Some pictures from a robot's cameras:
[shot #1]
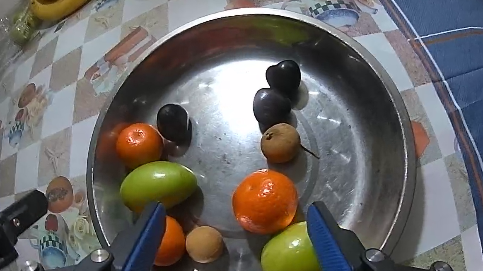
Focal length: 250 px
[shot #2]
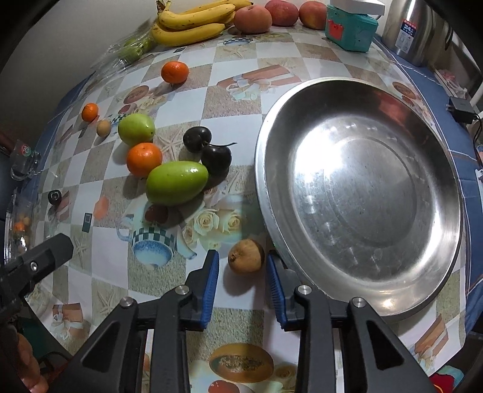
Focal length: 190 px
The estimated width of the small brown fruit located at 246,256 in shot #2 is 2.5 cm.
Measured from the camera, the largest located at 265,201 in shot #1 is 13.6 cm away.
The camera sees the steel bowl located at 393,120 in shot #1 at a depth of 13.9 cm.
